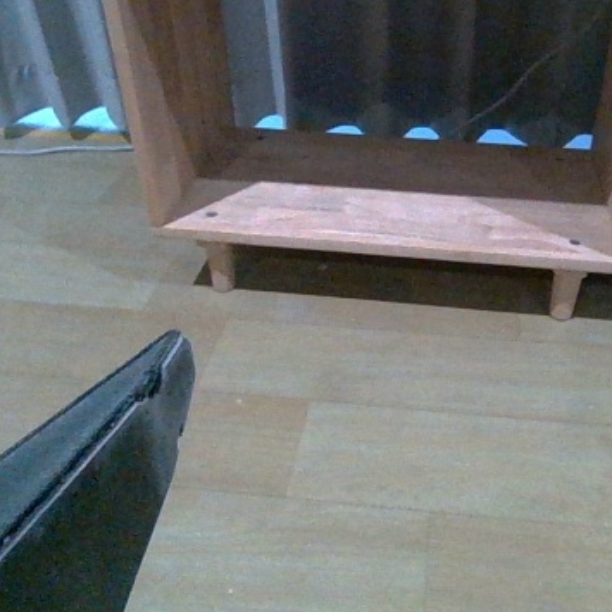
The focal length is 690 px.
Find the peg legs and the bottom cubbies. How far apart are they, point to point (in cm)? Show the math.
Peg legs: pixel (218, 266), depth ≈ 90.4 cm
Bottom cubbies: pixel (404, 200), depth ≈ 93.5 cm
Gap in the image plane ≈ 25.9 cm
Depth gap = 93.5 − 90.4 = 3.1 cm
Straight-line distance = √(gap in the image plane² + depth gap²) = √(25.9² + 3.1²) = 26.1 cm
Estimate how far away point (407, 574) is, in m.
0.611
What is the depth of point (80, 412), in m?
0.080
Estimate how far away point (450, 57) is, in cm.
102.4
